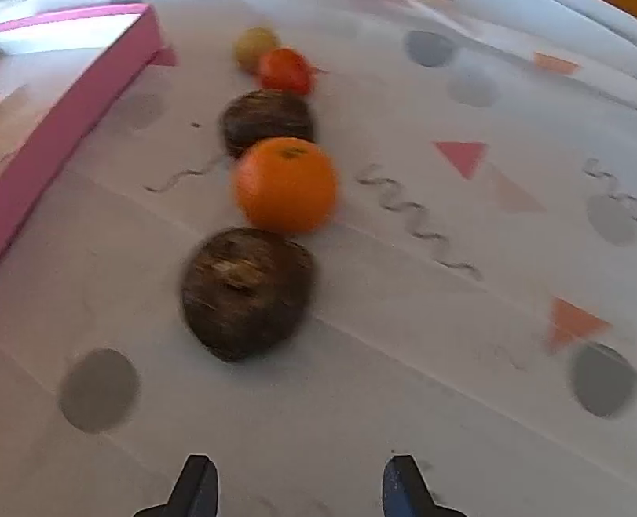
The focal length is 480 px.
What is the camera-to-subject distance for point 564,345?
164mm

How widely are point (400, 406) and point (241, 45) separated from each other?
203 millimetres

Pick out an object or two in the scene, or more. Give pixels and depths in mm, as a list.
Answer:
- dark wrinkled fruit [267, 119]: 200 mm
- small pale round fruit [255, 45]: 242 mm

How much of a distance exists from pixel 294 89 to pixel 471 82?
3.86 inches

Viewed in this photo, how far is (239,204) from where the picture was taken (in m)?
0.18

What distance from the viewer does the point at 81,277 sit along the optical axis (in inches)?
7.10

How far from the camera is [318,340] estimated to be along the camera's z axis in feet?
0.54

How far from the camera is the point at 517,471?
0.14 metres

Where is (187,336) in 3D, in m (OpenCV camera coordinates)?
(-0.047, 0.027, 0.166)

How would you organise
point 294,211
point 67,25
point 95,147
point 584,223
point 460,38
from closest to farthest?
point 294,211
point 584,223
point 95,147
point 460,38
point 67,25

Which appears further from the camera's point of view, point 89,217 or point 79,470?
point 89,217

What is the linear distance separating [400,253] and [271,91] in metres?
0.10

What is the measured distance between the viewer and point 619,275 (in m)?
0.18

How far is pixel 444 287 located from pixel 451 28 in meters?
0.17

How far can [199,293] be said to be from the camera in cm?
15.4

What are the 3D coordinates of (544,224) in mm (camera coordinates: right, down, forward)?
(99, -18, 196)

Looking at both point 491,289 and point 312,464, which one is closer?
point 312,464

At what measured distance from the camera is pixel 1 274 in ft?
0.59
